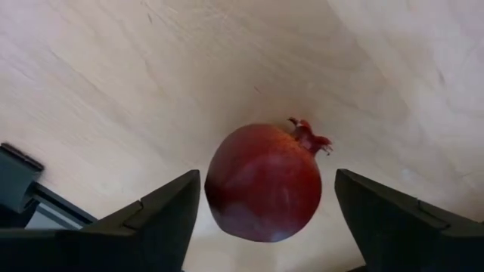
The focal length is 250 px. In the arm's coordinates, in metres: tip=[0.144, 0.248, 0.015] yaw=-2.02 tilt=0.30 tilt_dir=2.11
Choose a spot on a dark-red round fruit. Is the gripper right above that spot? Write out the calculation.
Dark-red round fruit: at (263, 185)
Going straight down, the gripper lands at: (267, 178)
Offset right in the image ≈ 0.000 m
Offset up in the image ≈ 0.017 m, ignoring height (the point only appears below the landing spot because of the viewpoint)
Image right, in the arm's axes = (cos(yaw), sin(yaw)) = (cos(-2.02), sin(-2.02)) = (-0.434, -0.901)
Image up, in the arm's axes = (-sin(yaw), cos(yaw)) = (0.901, -0.434)
Move = offset right · image right + offset up · image up = 0.000 · (-0.434, -0.901) + 0.017 · (0.901, -0.434) = (0.015, -0.007) m
Goal = tip + move = (0.144, 0.248) + (0.015, -0.007) = (0.159, 0.241) m
Length of the move = √(0.015² + (-0.007)²) = 0.017 m
Lined up (within 0.02 m)? 0.017 < 0.02, so yes
